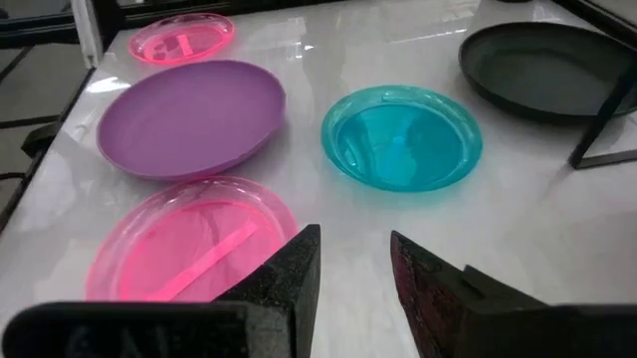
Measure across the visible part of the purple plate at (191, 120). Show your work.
Real span ≈ 18.7 cm
Opposite edges: (98, 145), (284, 98)
Span in the image = √((284 - 98)² + (145 - 98)²) = 192 px
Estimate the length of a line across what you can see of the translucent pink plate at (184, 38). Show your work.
Real span ≈ 15.7 cm
Opposite edges: (131, 53), (232, 24)
Span in the image = √((232 - 131)² + (53 - 24)²) = 105 px
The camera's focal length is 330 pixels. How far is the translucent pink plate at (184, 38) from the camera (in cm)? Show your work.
Distance from the camera = focal length · real span / span in the image = 330 · 15.7 / 105 = 49.3 cm
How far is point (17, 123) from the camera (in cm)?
176.0
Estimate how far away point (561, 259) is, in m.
0.238
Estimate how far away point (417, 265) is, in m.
0.080
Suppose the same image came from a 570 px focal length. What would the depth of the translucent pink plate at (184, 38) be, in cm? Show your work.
Distance from the camera = focal length · real span / span in the image = 570 · 15.7 / 105 = 85.2 cm
